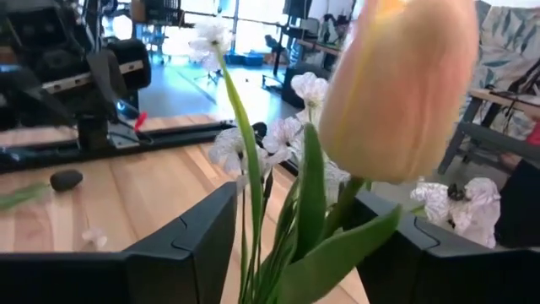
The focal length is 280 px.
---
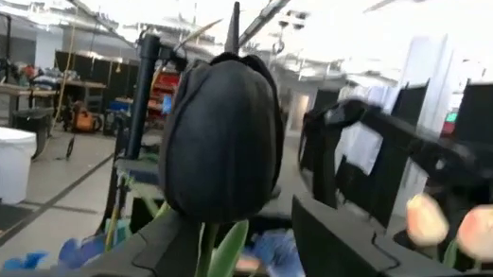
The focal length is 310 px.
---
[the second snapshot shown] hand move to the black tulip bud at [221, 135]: 0.4 in left / 1.3 in up / 0.7 in back
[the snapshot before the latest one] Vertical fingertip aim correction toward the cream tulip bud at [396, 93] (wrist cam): up
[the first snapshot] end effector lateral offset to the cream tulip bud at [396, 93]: 0.7 in right
